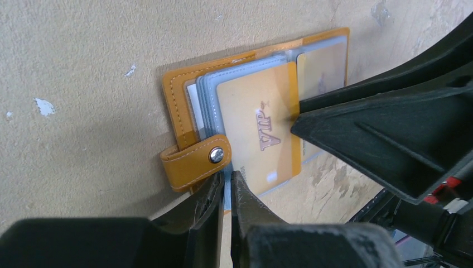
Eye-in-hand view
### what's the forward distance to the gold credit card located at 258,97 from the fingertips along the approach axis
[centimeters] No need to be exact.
About 3cm

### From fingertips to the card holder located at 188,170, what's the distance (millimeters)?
About 31mm

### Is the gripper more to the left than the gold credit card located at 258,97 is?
Yes

